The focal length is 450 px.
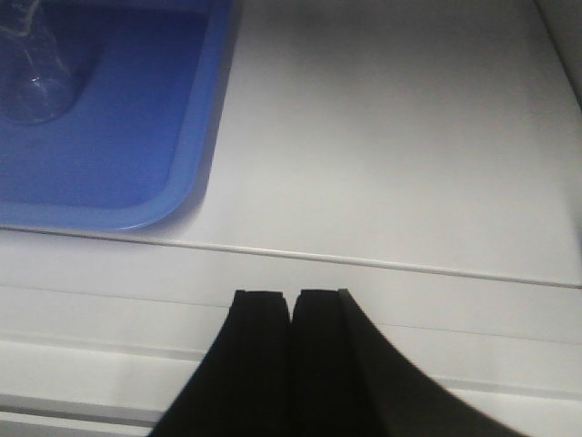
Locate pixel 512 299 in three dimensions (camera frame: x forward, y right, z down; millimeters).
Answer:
(246, 119, 51)

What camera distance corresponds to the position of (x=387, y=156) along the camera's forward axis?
307 mm

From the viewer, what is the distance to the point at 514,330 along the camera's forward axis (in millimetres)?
235

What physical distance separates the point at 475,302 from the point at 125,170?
21.7cm

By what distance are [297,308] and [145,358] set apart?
0.146 meters

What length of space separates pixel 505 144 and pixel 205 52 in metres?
0.219

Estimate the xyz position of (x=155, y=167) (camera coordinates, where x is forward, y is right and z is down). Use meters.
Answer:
(0.284, -0.086, -0.023)

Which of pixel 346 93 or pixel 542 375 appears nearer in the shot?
pixel 542 375

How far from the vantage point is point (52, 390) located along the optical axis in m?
0.211

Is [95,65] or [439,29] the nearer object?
[95,65]

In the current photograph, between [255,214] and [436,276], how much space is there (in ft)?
0.358

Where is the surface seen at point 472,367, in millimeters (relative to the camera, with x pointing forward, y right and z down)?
(221, 87, 79)

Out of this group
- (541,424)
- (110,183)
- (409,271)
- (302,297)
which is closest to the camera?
(302,297)

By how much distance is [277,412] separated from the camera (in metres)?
0.068

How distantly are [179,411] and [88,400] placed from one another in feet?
0.555

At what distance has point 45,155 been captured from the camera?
28.6 cm

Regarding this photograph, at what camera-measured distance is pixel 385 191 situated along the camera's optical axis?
0.287 metres

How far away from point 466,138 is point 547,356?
0.506ft

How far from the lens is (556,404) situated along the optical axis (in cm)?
21.8

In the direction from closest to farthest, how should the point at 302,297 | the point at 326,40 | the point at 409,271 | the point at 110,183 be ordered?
1. the point at 302,297
2. the point at 409,271
3. the point at 110,183
4. the point at 326,40

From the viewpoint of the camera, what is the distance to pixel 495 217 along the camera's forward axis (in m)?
0.279

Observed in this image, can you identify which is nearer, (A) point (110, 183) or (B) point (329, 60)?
(A) point (110, 183)

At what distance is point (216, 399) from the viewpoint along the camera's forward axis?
2.80 inches
